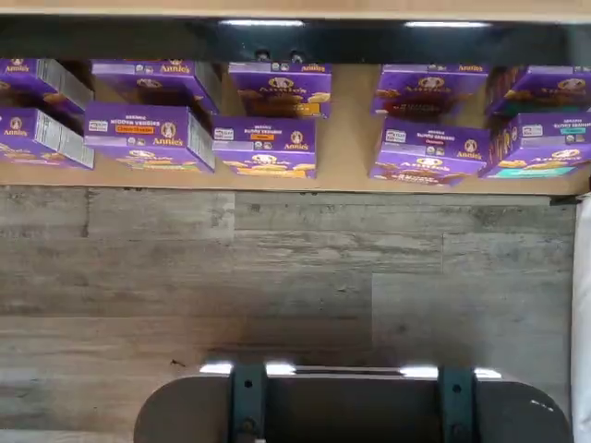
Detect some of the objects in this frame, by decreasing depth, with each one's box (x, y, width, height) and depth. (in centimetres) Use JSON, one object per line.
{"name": "wooden shelf", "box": [0, 65, 590, 130], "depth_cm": 92.4}
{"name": "purple macaroni box", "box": [372, 65, 116, 51], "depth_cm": 80.2}
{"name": "purple macaroni box", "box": [229, 62, 103, 55], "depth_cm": 80.1}
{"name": "purple macaroni box", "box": [0, 59, 93, 67], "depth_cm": 80.1}
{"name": "purple macaroni box", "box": [487, 66, 104, 50], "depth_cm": 78.9}
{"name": "purple macaroni box", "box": [92, 59, 130, 55], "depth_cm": 76.5}
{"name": "purple macaroni box", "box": [0, 107, 94, 62], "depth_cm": 74.9}
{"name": "purple macaroni box", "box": [84, 102, 131, 71], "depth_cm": 73.8}
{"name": "purple macaroni box", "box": [213, 117, 103, 61], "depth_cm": 73.4}
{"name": "purple macaroni box", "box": [370, 118, 119, 68], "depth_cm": 72.6}
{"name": "purple macaroni box", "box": [479, 113, 112, 66], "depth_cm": 72.0}

